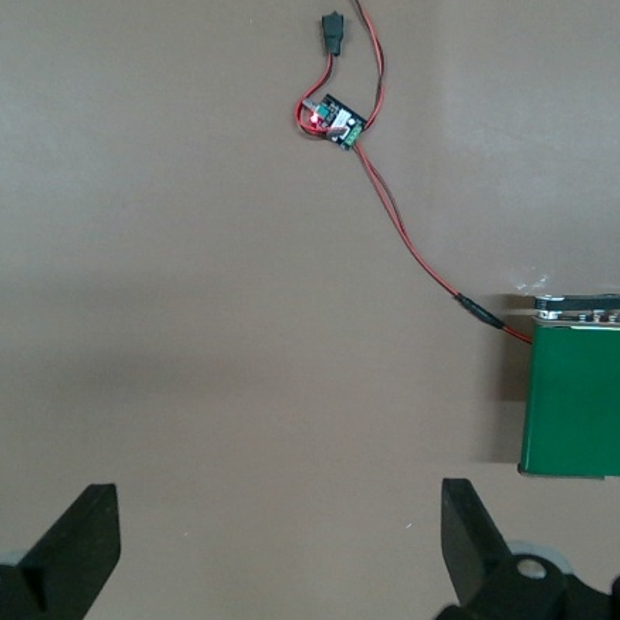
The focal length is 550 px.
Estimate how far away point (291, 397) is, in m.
0.594
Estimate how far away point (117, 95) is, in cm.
54.6
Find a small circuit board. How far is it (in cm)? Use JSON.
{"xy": [343, 124], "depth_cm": 54.1}
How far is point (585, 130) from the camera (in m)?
0.552
